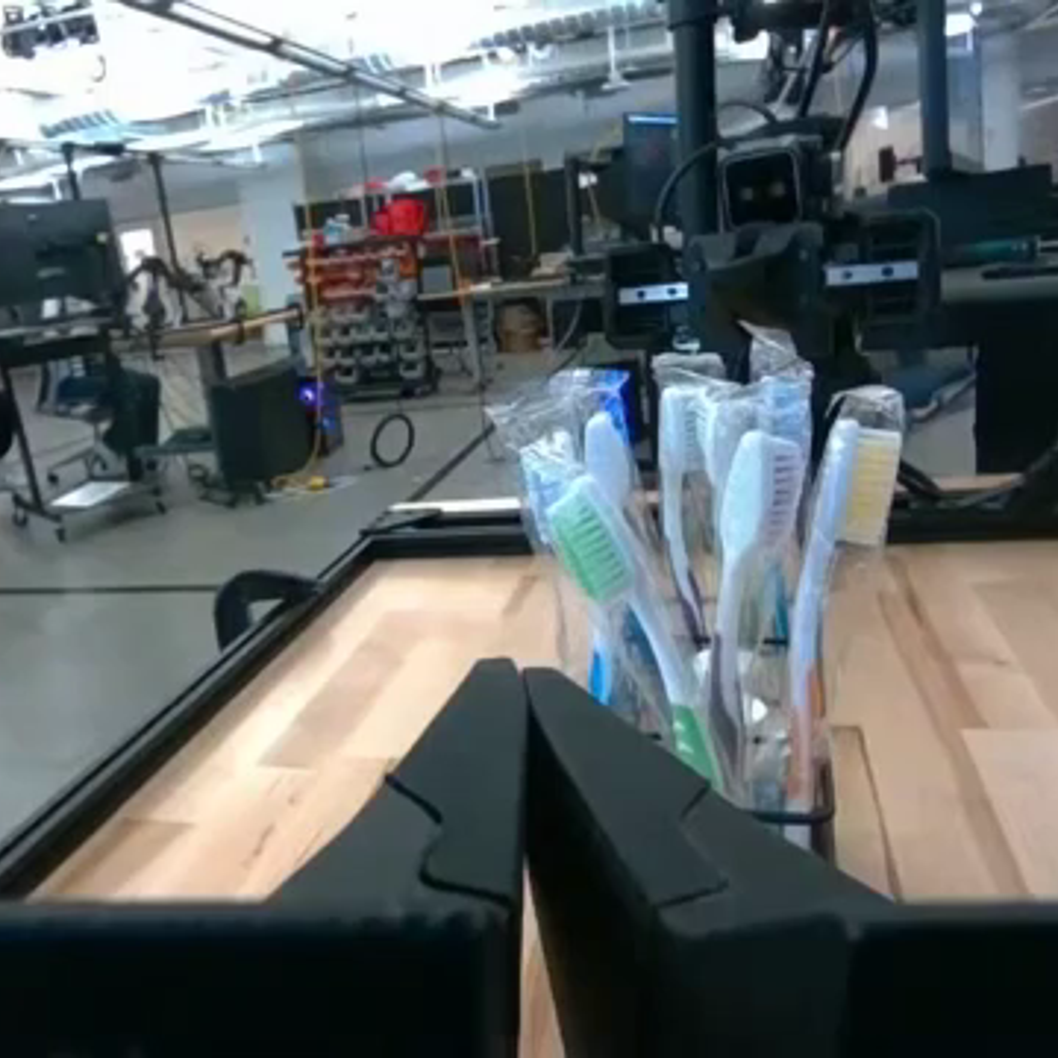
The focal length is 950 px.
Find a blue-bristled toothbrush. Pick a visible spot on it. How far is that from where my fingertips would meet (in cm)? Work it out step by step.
Where the fingertips would meet: pixel (518, 701), depth ≈ 11.0 cm
Blue-bristled toothbrush: pixel (759, 504), depth ≈ 25.0 cm
Ahead = object depth − fingertip depth = 25.0 − 11.0 = 14.0 cm
Right of the fingertips ≈ 7.6 cm
Down from the fingertips ≈ -2.7 cm
Straight-line distance = √(ahead² + right² + down²) = √(14.0² + 7.6² + (-2.7)²) = 16.2 cm
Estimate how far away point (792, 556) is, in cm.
25.9
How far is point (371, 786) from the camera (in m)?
0.476
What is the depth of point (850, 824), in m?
0.397
